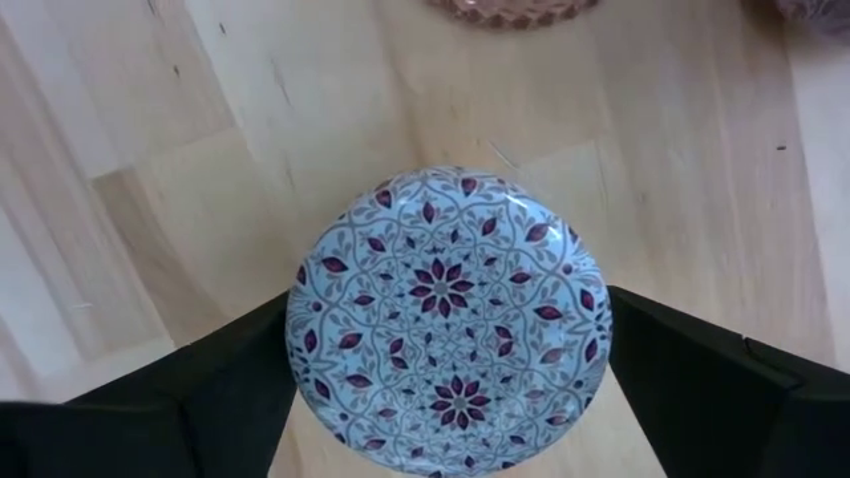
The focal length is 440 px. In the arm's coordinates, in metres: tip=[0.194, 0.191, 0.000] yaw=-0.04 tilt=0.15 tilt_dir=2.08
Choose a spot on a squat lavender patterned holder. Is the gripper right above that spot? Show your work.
Squat lavender patterned holder: pixel (449, 311)
Spot straight below the gripper: (463, 310)
Error right in the image: about -0.003 m
Error up in the image: about 0.009 m
Image right, in the arm's axes = (cos(yaw), sin(yaw)) = (cos(-0.04), sin(-0.04)) = (0.999, -0.040)
Image up, in the arm's axes = (-sin(yaw), cos(yaw)) = (0.040, 0.999)
Move = error right * image right + error up * image up = -0.003 * (0.999, -0.040) + 0.009 * (0.040, 0.999) = (-0.003, 0.009) m
New position = tip + move = (0.194, 0.191) + (-0.003, 0.009) = (0.191, 0.200) m
Distance to move = sqrt((-0.003)^2 + 0.009^2) = 0.009 m
Lined up (within 0.02 m)? 0.009 < 0.02, so yes
